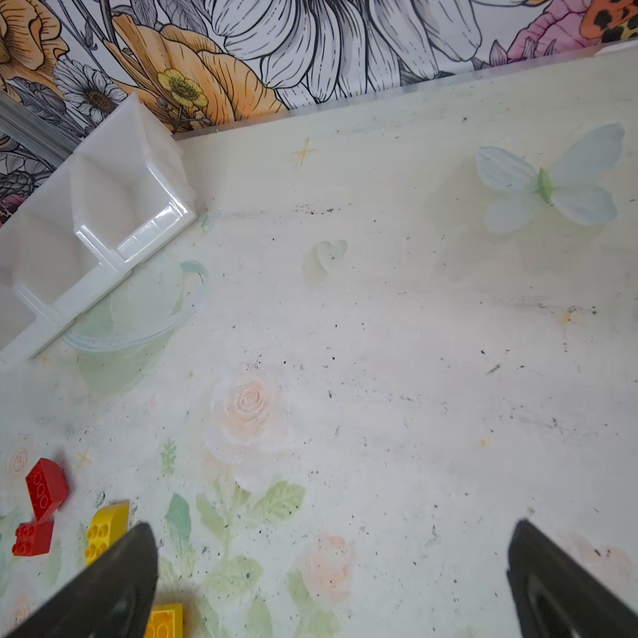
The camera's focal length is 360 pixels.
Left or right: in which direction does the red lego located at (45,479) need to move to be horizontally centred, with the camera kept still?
right
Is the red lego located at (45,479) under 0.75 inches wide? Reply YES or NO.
NO
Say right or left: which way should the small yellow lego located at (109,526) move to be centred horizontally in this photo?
right
